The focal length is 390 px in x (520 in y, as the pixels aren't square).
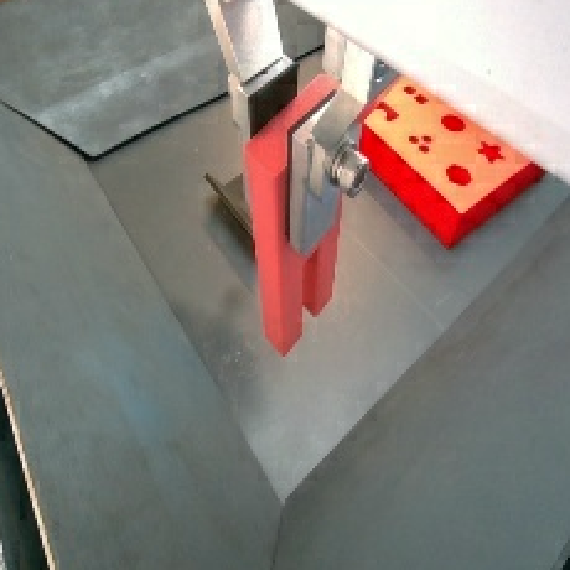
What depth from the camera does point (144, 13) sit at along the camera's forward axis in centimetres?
64.5

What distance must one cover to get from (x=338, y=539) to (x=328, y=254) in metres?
0.185

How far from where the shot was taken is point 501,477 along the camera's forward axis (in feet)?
0.841

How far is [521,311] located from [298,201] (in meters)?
0.369

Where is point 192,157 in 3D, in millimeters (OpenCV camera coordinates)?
(-151, -155, 619)

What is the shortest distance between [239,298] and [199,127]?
0.960 ft

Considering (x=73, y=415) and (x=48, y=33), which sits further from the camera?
(x=48, y=33)

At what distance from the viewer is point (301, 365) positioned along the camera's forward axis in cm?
44.0

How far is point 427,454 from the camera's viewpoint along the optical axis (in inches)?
12.17

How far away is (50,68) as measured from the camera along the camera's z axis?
582mm

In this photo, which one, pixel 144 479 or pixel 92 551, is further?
pixel 144 479

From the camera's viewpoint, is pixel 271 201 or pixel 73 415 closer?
pixel 271 201

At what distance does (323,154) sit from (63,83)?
25.03 inches

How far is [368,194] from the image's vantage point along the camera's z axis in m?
0.584

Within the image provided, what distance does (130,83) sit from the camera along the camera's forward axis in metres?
0.634

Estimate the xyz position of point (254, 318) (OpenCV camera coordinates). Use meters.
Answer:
(-0.038, 0.030, 0.469)

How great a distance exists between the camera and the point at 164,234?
0.534 metres

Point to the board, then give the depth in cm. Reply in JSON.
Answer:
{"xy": [457, 149], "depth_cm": 55.8}
